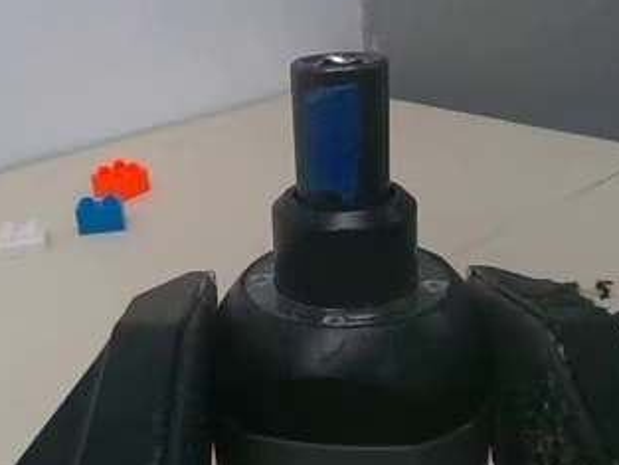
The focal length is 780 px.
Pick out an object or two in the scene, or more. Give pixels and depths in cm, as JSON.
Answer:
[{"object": "screwdriver", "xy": [347, 341], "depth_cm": 8.0}]

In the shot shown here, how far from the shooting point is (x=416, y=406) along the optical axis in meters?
0.080

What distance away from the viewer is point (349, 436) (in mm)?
80

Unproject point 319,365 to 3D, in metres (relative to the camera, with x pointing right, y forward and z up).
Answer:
(0.001, 0.080, -0.013)

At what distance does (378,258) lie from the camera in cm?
8.2

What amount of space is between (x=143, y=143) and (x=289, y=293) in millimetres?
713

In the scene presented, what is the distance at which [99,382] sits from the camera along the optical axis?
74 mm

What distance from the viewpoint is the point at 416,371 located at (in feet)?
0.263

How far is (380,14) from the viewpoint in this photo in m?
0.999

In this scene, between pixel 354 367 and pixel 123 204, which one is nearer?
pixel 354 367

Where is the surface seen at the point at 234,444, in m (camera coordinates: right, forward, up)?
(-0.008, 0.087, -0.023)

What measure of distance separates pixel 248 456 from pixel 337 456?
0.036 feet

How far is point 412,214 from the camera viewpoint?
0.276 feet

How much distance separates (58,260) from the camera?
0.513 meters

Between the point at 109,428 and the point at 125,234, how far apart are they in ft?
1.630

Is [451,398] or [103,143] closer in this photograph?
[451,398]

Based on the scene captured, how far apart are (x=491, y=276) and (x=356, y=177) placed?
2.4 centimetres
